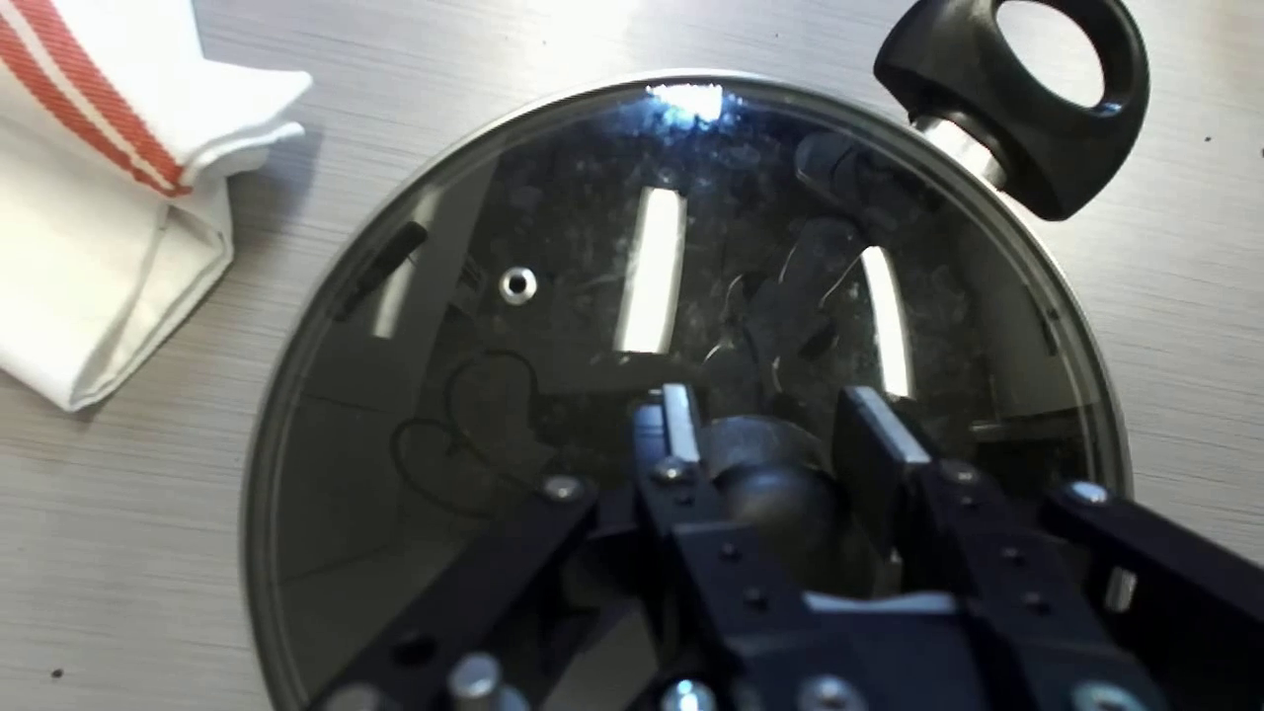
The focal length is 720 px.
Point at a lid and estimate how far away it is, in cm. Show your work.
Position in the image: (699, 230)
Edges: (255, 448), (1034, 242)
Span in pixels = √((1034 - 255)² + (448 - 242)²) = 806 px
Real span ≈ 22.6 cm
Distance = focal length × real span / span in pixels = 720 × 22.6 / 806 = 20.2 cm
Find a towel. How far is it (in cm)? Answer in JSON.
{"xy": [138, 121], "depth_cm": 22.3}
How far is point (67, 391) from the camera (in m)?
0.263
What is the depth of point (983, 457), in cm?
20.6
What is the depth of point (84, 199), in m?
0.268
